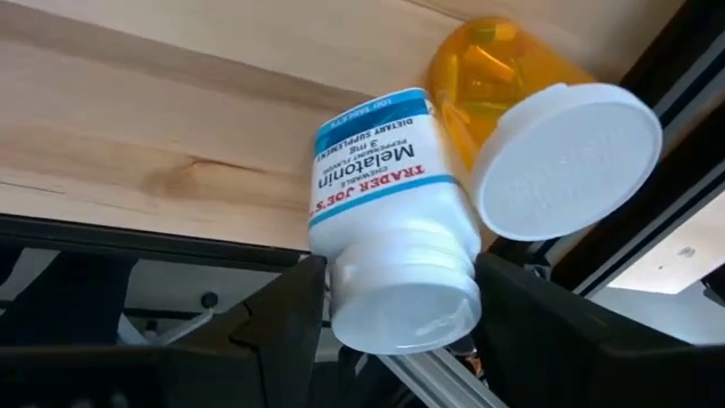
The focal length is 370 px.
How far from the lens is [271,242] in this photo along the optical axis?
187 millimetres

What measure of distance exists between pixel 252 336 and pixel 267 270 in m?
0.144

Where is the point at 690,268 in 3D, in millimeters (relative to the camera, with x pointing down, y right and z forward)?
(44, 226, 247)

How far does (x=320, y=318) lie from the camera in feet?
0.315

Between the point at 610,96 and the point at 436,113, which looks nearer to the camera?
the point at 610,96

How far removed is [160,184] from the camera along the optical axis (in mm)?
157

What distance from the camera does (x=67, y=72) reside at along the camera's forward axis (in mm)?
124

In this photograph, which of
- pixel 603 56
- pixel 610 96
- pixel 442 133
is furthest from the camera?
pixel 603 56

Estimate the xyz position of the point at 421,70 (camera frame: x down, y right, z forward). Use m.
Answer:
(-0.049, 0.022, 0.135)

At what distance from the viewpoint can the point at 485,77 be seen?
0.129 metres

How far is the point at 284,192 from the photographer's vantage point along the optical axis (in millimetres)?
167

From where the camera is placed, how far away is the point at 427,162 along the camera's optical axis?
10.5cm

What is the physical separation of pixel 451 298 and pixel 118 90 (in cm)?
12.9

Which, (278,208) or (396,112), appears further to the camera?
(278,208)

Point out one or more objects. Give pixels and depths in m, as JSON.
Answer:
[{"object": "white Melatonin bottle", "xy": [380, 216], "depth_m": 0.099}, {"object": "black frame rail", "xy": [134, 246], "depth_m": 0.178}, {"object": "orange bottle", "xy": [499, 78], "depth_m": 0.129}]

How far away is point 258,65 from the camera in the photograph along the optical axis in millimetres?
128

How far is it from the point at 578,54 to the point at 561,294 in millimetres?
104

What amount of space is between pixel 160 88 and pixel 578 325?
141mm
